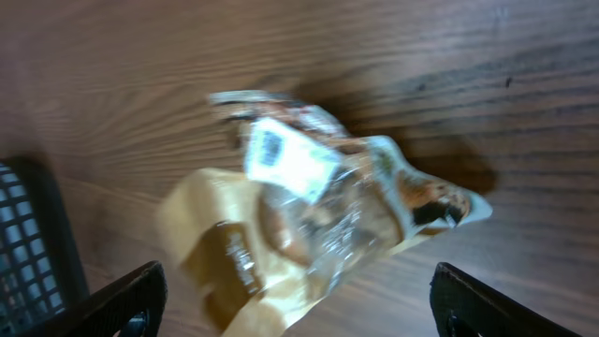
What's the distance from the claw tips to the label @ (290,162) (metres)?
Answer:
0.085
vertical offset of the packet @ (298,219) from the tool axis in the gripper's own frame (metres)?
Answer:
down by 0.035
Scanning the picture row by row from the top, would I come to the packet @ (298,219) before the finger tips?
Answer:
yes
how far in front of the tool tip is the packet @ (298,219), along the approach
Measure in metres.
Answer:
0.084
